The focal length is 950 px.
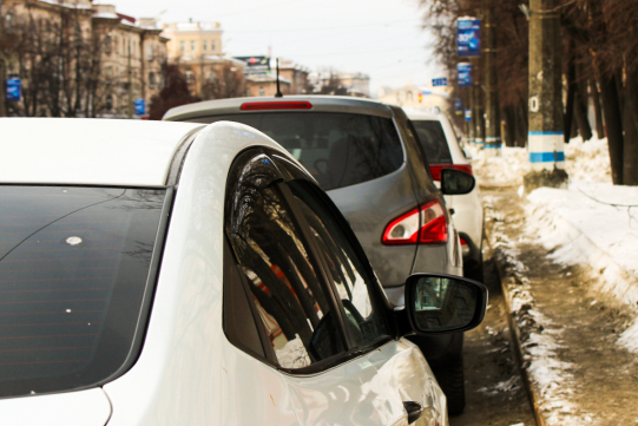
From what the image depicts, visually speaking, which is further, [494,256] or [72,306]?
[494,256]

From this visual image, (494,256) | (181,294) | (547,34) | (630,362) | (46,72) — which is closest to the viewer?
(181,294)

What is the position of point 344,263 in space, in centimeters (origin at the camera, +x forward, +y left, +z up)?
(283, -8, -15)

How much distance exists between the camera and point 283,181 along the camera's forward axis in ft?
7.88

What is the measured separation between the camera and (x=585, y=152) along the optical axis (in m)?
38.4

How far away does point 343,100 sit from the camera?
18.2ft

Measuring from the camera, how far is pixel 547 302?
8690 millimetres

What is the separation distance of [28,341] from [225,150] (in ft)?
2.10

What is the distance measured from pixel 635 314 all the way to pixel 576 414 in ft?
7.13

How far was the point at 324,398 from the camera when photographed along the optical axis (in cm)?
189

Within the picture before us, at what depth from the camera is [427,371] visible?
3.17 meters

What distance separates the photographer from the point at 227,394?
4.87ft

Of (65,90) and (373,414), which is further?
(65,90)

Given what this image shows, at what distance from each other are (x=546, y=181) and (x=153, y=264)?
1685 cm

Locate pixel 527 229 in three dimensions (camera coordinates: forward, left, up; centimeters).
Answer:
(1476, -324, -26)

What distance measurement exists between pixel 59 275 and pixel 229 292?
30 cm

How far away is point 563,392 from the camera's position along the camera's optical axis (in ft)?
18.9

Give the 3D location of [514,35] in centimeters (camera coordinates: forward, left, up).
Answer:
(3053, -633, 572)

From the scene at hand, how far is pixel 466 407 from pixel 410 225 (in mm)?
1456

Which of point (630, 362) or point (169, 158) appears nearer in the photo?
point (169, 158)

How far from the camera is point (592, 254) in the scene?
32.6ft

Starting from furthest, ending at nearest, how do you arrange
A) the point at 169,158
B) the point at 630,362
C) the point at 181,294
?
the point at 630,362 > the point at 169,158 > the point at 181,294

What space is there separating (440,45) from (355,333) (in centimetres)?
4472
